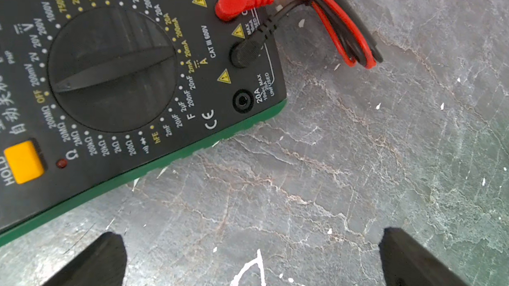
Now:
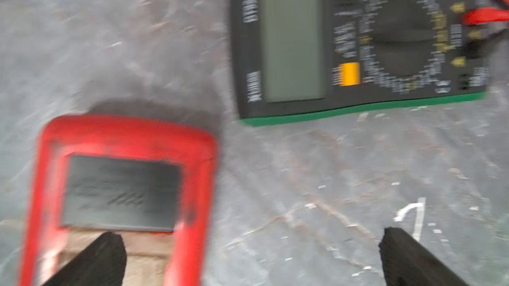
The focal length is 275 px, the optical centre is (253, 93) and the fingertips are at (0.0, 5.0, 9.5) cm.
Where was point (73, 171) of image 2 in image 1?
out of view
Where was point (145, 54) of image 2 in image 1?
out of view
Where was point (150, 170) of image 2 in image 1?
out of view
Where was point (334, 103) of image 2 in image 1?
[22, 212]
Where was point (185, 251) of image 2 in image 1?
out of view
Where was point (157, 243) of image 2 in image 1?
out of view
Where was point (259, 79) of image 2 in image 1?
out of view
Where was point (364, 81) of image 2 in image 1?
[65, 159]
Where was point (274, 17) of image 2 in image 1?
out of view
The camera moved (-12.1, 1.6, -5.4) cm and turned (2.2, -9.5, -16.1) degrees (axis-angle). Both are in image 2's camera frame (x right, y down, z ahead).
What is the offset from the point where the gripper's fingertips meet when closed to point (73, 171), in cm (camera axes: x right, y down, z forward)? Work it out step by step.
Same point in image 1: out of view, so can't triangulate
Depth ≈ 13.1 cm
Right of the camera ≈ -8.6 cm
Down from the camera ≈ 3.5 cm
From the fingertips = (right, down, depth) - fingertips = (-8.6, 3.5, 13.1) - (0.0, 5.0, 9.5) = (-8.6, -1.5, 3.6) cm
Is that point where the fingertips would close? no
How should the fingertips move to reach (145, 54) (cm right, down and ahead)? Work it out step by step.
Same point in image 1: out of view, so can't triangulate
Depth ≈ 16.8 cm
Right of the camera ≈ -6.6 cm
Down from the camera ≈ -2.2 cm
From the fingertips = (right, down, depth) - fingertips = (-6.6, -2.2, 16.8) - (0.0, 5.0, 9.5) = (-6.6, -7.2, 7.3) cm
Is that point where the fingertips would close? no
